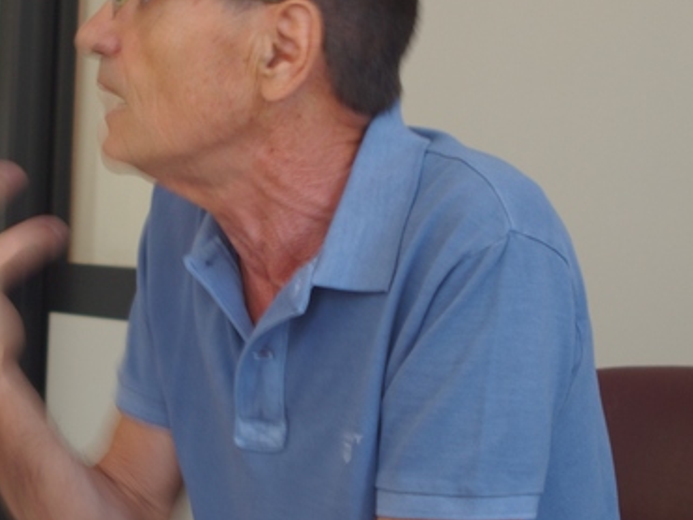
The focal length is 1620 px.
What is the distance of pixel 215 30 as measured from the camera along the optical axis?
1.51 meters

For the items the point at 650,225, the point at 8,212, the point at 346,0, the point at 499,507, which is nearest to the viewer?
the point at 499,507

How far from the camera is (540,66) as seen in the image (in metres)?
2.65

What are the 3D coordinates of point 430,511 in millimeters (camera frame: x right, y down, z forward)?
(64, 193, 1250)

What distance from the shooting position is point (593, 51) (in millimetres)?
2564

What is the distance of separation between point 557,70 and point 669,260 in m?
0.39

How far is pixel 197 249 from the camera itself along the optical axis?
1578 mm

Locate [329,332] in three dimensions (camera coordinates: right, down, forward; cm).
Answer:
(-1, 6, 141)

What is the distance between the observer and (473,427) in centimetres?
126

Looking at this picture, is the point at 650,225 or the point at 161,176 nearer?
the point at 161,176

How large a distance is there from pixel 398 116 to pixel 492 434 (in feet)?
1.38

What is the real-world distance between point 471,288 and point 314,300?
18cm

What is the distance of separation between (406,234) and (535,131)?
1307mm

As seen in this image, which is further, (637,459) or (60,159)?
(60,159)

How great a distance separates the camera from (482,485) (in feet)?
4.08

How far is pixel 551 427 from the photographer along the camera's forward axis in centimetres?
135

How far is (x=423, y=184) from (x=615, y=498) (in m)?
0.32

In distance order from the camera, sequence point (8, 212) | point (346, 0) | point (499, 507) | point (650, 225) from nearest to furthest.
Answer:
point (499, 507)
point (346, 0)
point (650, 225)
point (8, 212)

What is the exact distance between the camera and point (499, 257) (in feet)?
4.30

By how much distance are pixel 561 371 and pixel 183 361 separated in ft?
1.40

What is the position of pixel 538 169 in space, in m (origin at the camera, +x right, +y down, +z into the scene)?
(0.31, -0.15, 2.64)

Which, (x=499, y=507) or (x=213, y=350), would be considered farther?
(x=213, y=350)

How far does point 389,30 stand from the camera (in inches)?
60.4
